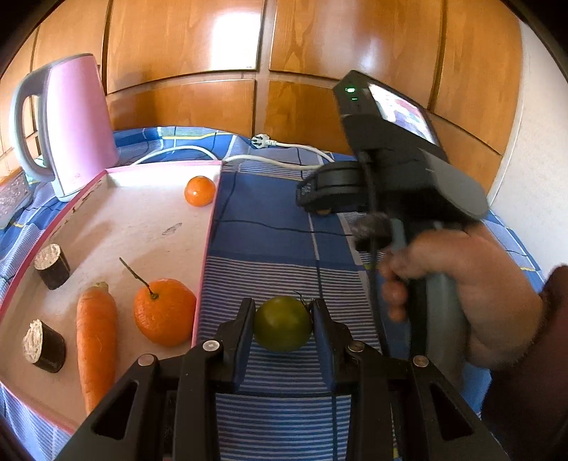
> How far into the scene is pixel (260, 303), counting from the camera? [cm] Tell me briefly.
Estimated at 14.8 cm.
> Find the depth of pixel (246, 318). [cm] Tell me briefly.
9.6 cm from the camera.
> whether pixel (412, 156) is farther from the viewer than pixel (219, 86)
no
> Hey, which is nearer the camera, pixel (119, 177) or pixel (383, 178)? Tell me briefly.
pixel (383, 178)
